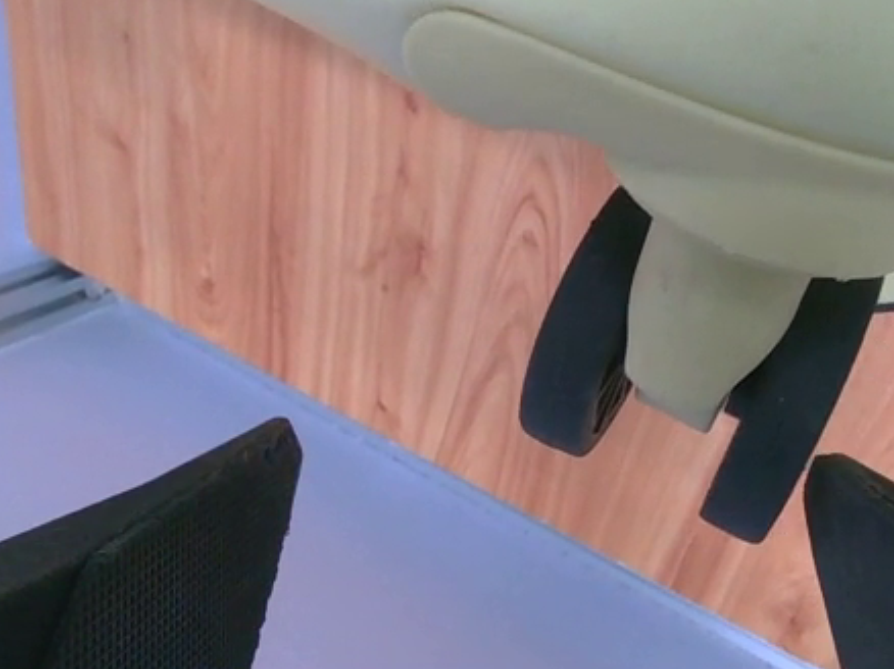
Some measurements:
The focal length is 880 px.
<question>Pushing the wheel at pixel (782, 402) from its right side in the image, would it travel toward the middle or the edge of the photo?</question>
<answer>the middle</answer>
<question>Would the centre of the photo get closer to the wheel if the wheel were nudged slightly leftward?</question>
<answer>yes</answer>
